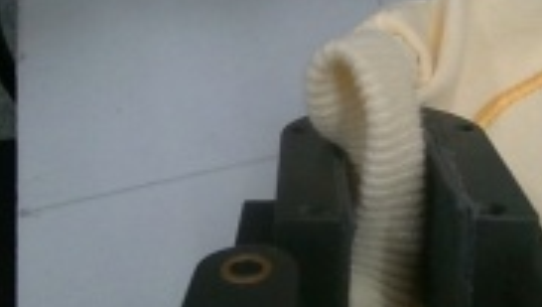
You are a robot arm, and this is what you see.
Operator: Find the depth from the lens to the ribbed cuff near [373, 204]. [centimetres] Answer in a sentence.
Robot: I'd say 9.1 cm.
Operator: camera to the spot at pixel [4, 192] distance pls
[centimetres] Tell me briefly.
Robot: About 25.0 cm.
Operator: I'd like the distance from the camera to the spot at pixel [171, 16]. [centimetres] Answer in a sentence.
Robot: I'd say 19.6 cm.
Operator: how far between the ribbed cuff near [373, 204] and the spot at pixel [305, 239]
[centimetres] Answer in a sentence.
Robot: They're about 1.7 cm apart.
